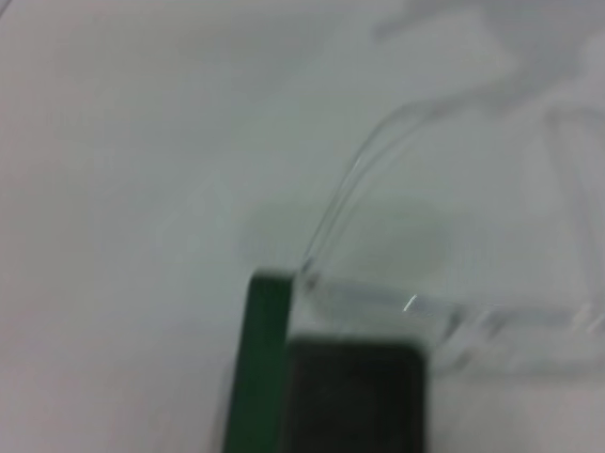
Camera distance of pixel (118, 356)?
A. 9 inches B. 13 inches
B.
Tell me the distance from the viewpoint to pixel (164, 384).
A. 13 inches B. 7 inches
A.
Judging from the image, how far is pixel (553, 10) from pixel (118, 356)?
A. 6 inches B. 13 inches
B.
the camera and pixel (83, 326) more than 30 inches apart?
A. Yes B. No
B.
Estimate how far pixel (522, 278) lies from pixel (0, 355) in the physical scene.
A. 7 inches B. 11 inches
B.
